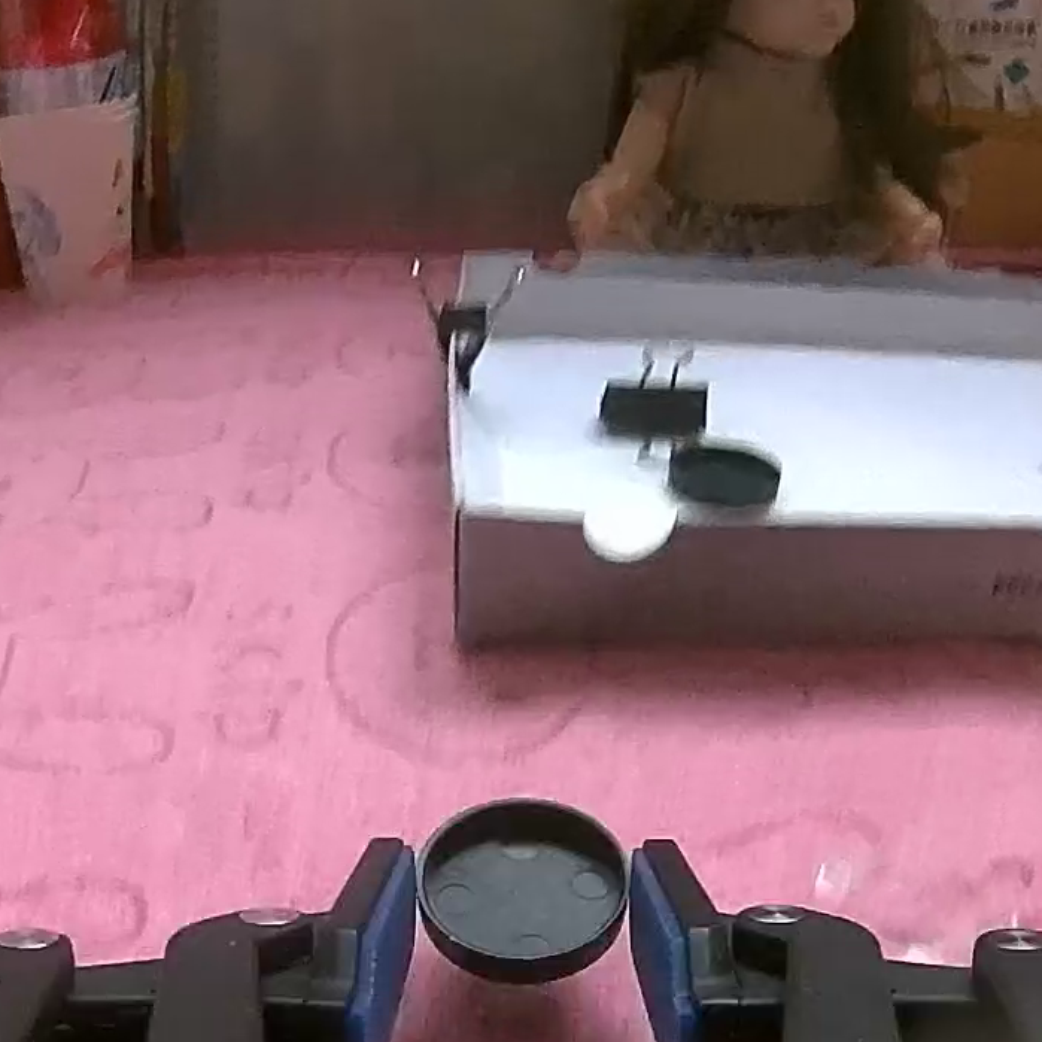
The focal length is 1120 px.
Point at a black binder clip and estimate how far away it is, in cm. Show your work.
Position in the image: (652, 401)
Opposite edges: (602, 395), (707, 395)
Apparent span = 707 - 602 = 105 px
Real span ≈ 3.4 cm
Depth = focal length · real span / apparent span = 1120 · 3.4 / 105 = 36.3 cm
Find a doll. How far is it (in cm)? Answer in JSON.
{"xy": [775, 93], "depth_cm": 50.0}
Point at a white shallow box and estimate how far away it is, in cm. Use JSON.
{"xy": [954, 592], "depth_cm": 25.8}
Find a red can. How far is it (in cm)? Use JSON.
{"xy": [55, 33], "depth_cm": 43.4}
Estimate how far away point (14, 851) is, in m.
0.200
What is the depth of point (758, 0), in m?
0.467
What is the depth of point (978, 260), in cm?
60.5
